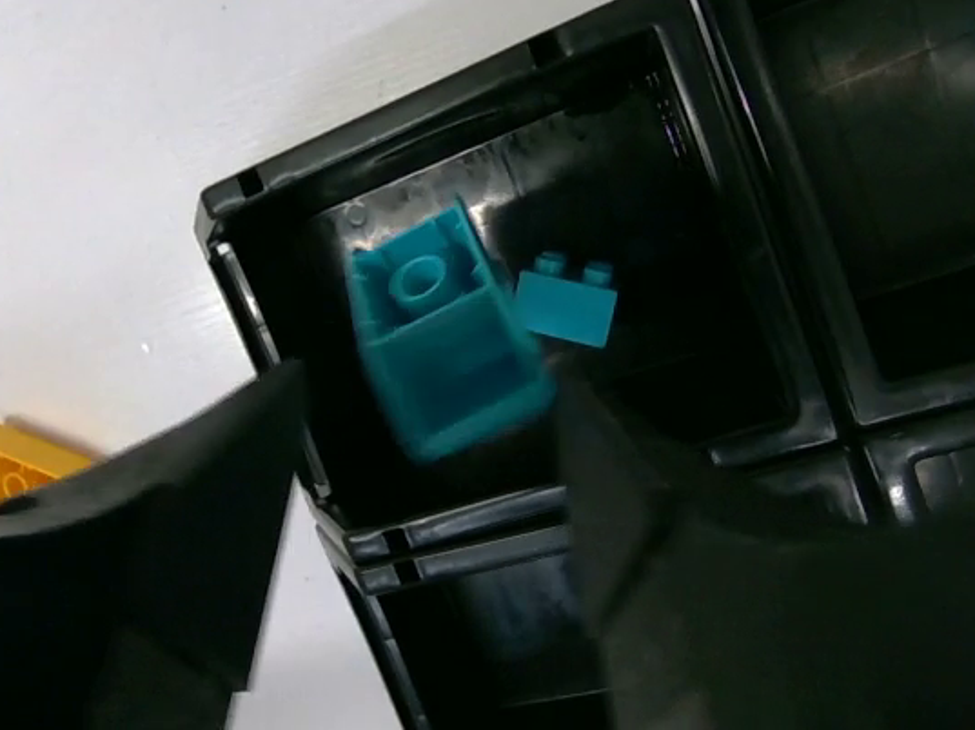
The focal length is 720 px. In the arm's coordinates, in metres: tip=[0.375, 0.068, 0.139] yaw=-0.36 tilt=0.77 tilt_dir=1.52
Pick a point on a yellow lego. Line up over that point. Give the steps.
Yellow lego: at (6, 462)
Spot straight below the gripper: (517, 309)
Error right in the picture ~ -0.235 m
Error up in the picture ~ -0.083 m
Picture right, in the arm's axes = (cos(yaw), sin(yaw)) = (cos(-0.36), sin(-0.36)) = (0.936, -0.352)
Picture up, in the arm's axes = (-sin(yaw), cos(yaw)) = (0.352, 0.936)
Move = error right * picture right + error up * picture up = -0.235 * (0.936, -0.352) + (-0.083) * (0.352, 0.936) = (-0.249, 0.005) m
New position = tip + move = (0.375, 0.068) + (-0.249, 0.005) = (0.126, 0.073) m
Distance to move = sqrt((-0.249)**2 + 0.005**2) = 0.249 m
Lined up before moving (within 0.02 m)? 0.249 >= 0.02, so no
